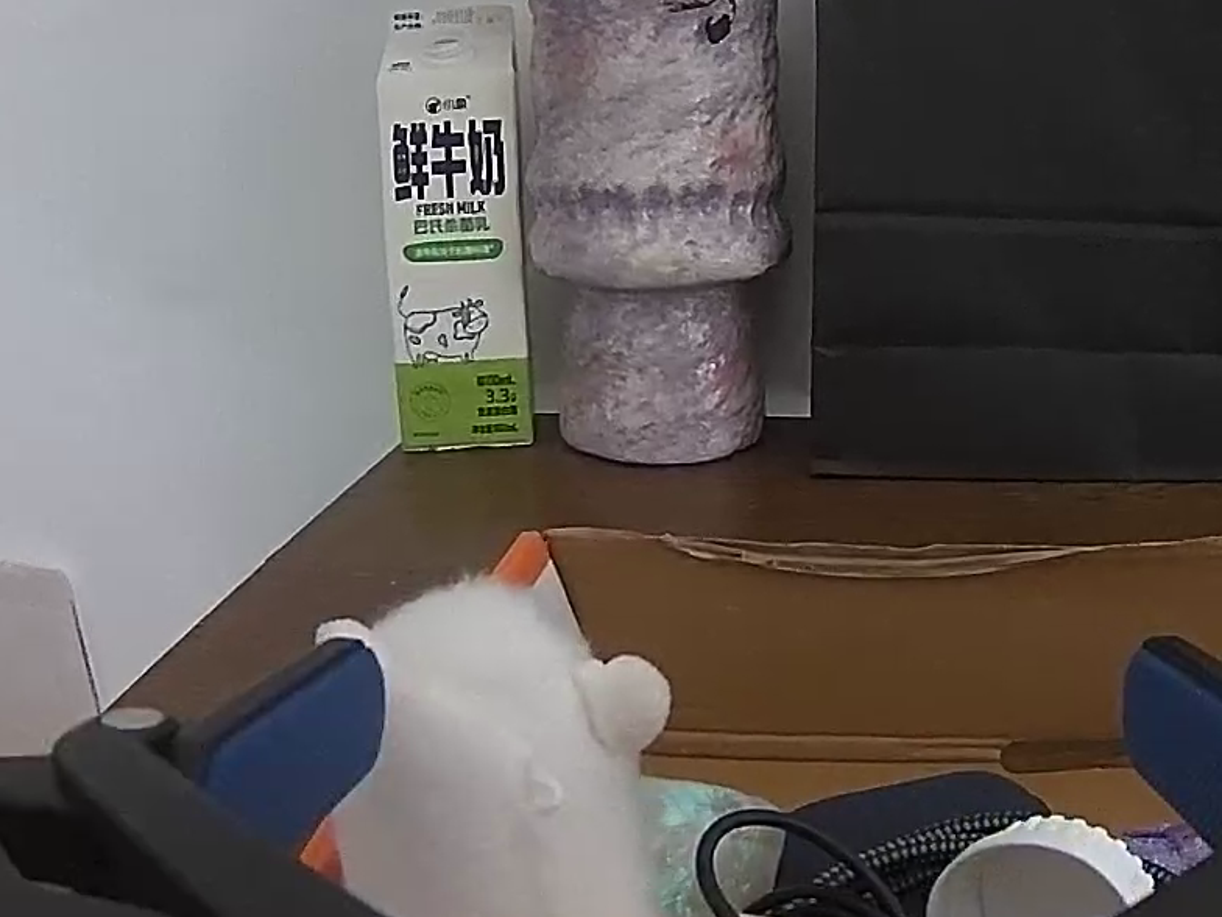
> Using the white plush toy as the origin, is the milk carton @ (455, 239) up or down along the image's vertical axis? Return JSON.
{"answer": "up"}
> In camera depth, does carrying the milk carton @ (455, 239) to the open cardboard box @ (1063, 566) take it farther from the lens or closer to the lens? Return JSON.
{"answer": "closer"}
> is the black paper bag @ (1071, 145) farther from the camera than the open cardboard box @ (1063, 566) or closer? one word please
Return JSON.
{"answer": "farther"}
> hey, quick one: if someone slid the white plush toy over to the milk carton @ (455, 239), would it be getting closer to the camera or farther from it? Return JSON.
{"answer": "farther"}
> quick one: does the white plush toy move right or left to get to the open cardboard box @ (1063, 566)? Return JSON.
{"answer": "right"}
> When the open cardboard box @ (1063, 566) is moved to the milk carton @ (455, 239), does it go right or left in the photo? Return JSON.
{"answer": "left"}
